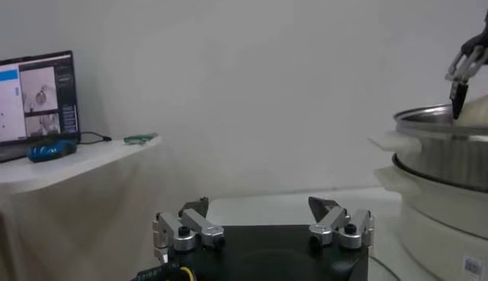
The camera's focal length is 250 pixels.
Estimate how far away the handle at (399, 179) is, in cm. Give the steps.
Real size: about 3.3 cm
Edge pixels: (392, 191), (404, 172)
Apparent size = sqrt((404 - 392)^2 + (191 - 172)^2) = 22 px
Depth = focal length * real size / apparent size = 250 * 3.3 / 22 = 37.5 cm
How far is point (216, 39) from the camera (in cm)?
67.2
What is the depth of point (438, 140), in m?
0.30
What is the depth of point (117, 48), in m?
0.72
